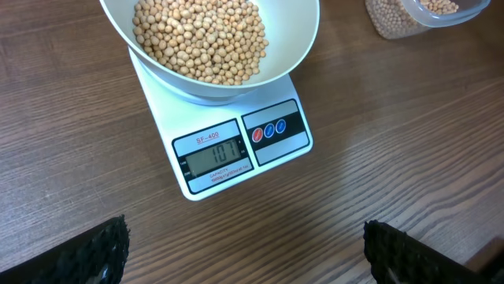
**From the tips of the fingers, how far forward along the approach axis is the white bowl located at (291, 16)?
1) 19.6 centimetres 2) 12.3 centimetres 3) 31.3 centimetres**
1)

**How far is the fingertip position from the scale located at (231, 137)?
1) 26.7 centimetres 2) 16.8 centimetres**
2)

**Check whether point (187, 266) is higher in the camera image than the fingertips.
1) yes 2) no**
2)

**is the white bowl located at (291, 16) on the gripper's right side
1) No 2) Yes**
2)

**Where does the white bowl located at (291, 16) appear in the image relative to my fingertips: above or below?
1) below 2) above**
2)

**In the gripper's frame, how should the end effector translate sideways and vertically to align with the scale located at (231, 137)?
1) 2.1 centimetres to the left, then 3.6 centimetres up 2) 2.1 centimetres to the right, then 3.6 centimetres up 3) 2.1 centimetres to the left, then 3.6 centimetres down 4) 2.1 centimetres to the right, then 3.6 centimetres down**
3)

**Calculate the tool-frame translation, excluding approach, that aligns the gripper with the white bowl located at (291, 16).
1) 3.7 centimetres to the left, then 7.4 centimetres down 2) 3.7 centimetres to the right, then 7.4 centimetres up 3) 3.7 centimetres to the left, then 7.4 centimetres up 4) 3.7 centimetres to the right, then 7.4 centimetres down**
2)

